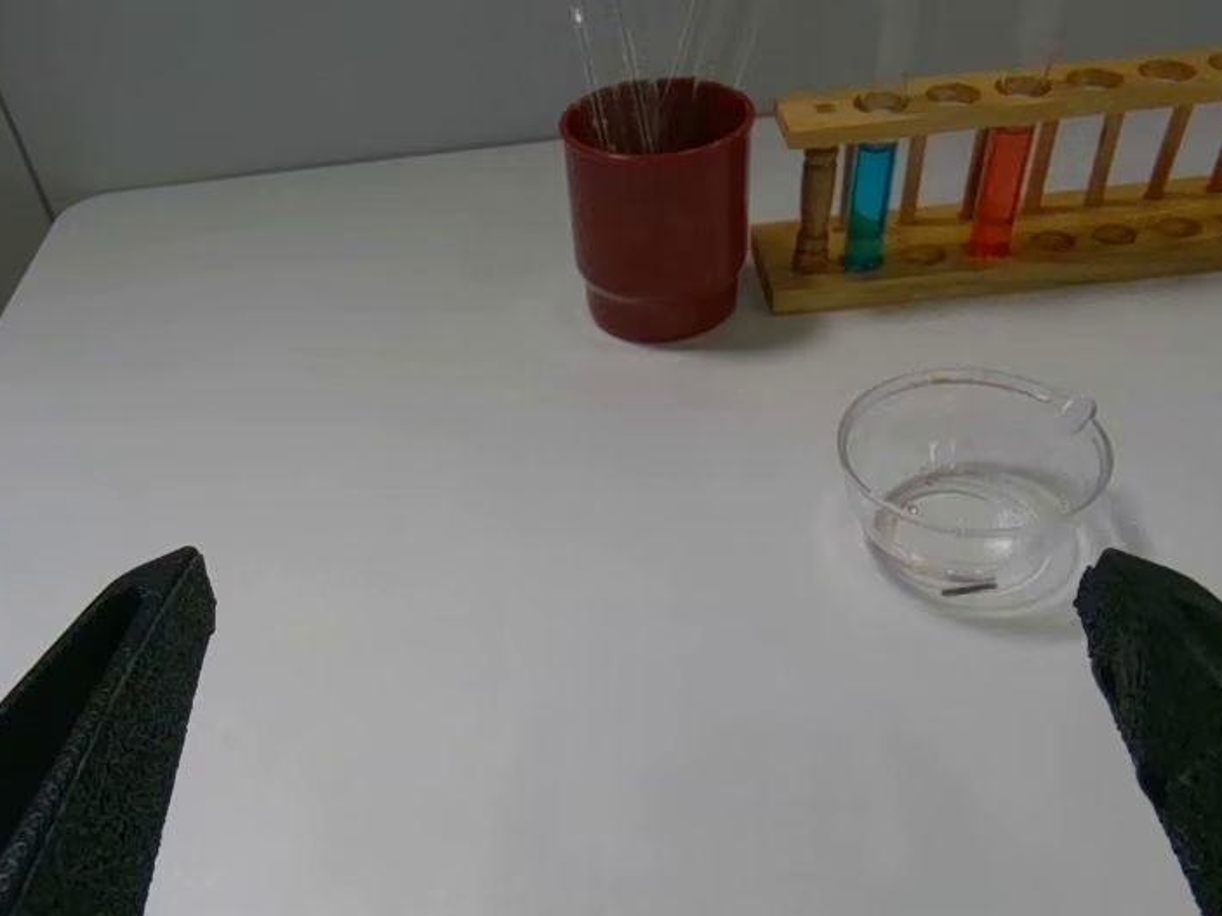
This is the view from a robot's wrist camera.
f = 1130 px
Q: Going sideways from the left border of the picture to the dark red opaque cup at (656, 202), would the path cross the red tube at (1010, 136)'s horizontal position?
A: no
Q: If I tell a helper to swap the red tube at (1010, 136) with the dark red opaque cup at (656, 202), in which direction would they carry the dark red opaque cup at (656, 202) across the image, right or left?
A: right
